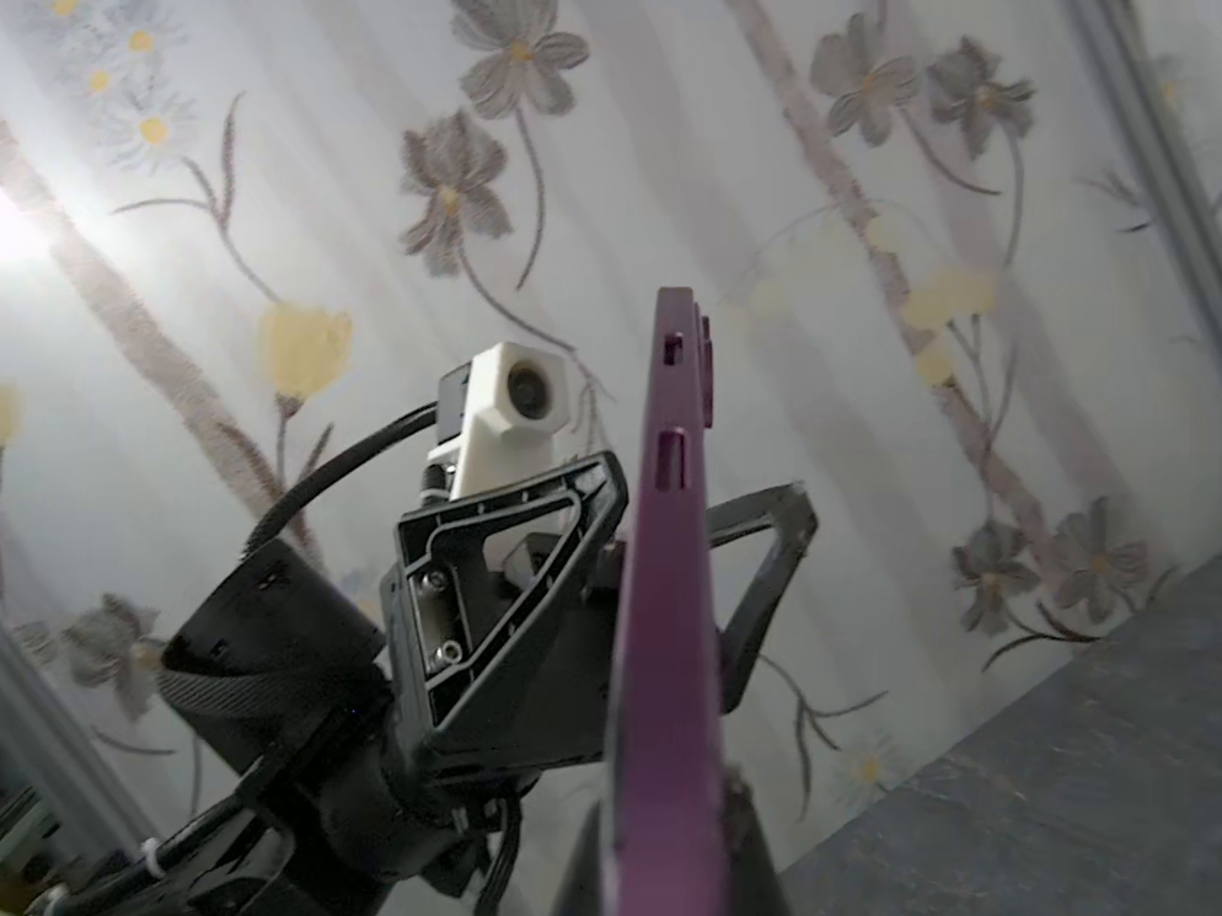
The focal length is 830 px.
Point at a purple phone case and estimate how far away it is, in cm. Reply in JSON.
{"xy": [681, 909], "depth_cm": 6.5}
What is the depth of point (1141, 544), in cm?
80.5
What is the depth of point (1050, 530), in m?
0.792
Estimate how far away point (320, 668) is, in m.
0.300
